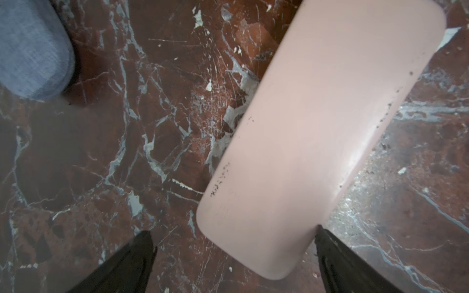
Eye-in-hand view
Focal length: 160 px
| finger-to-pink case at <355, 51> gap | 0.114 meters |
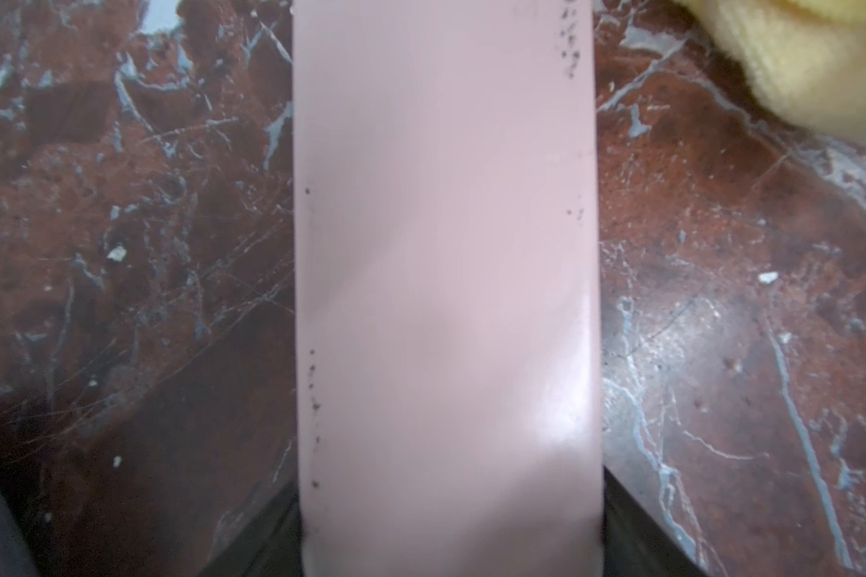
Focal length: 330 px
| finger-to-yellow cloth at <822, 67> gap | 0.129 meters |
